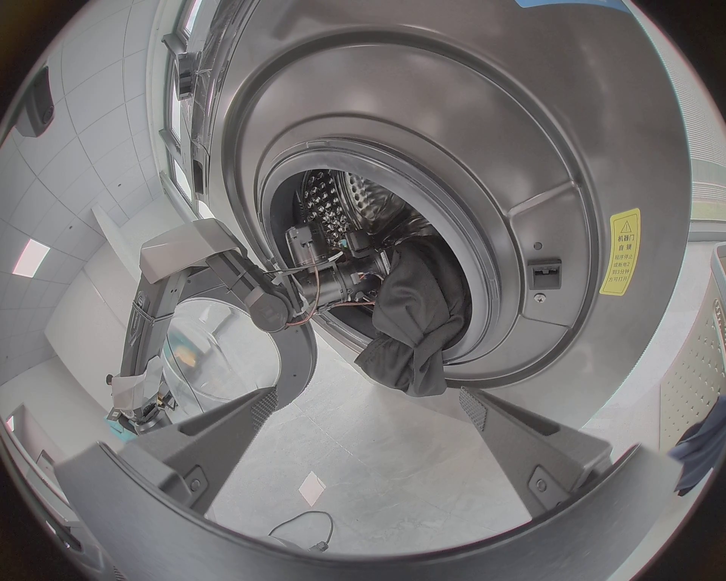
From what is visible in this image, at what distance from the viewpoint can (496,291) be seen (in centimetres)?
12.5

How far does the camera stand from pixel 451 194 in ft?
0.33

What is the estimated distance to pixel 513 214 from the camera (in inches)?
3.44

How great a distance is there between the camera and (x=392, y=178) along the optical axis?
110 millimetres

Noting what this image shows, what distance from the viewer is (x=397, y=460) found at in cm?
41.7

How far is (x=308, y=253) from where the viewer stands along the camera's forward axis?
23.4 cm

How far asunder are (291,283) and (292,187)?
0.400 feet

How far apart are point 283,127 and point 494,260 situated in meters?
0.19

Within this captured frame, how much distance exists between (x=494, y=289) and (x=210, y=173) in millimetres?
378

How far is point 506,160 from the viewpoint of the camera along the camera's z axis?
7.1 cm

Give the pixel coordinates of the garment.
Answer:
(416, 317)

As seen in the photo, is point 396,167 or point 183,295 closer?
point 396,167

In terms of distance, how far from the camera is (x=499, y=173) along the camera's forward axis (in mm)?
77

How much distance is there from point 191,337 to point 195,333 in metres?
0.02

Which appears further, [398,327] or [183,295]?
[183,295]

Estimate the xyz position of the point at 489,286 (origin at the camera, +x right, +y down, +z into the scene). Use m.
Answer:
(0.090, -0.002, 0.127)

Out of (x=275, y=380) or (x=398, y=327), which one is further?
(x=275, y=380)

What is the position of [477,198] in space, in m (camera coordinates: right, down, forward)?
(0.064, -0.052, 0.095)
